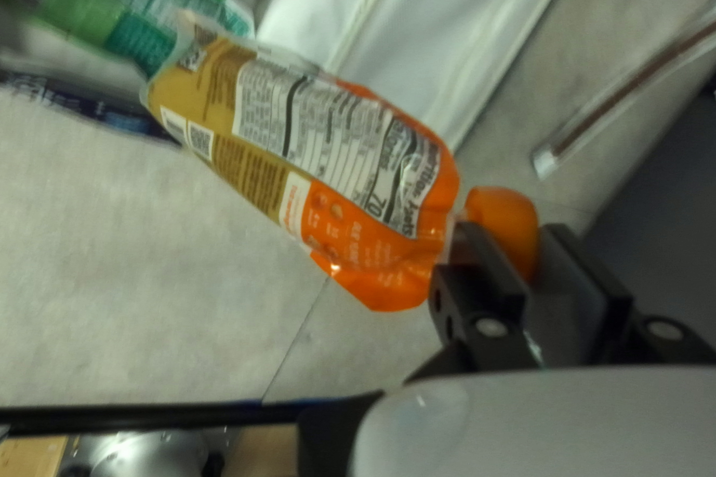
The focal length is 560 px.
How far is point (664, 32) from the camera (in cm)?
49.8
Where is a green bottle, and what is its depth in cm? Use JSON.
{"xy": [108, 5], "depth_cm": 29.6}
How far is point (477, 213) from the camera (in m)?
0.16
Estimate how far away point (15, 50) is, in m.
0.31
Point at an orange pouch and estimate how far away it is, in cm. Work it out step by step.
Location: (319, 168)
Edges: (257, 209), (362, 86)
Span in the image = sqrt((362 - 257)**2 + (209 - 86)**2) = 162 px
Actual span ~ 5.4 cm
Distance = focal length * actual span / span in the image = 560 * 5.4 / 162 = 18.7 cm
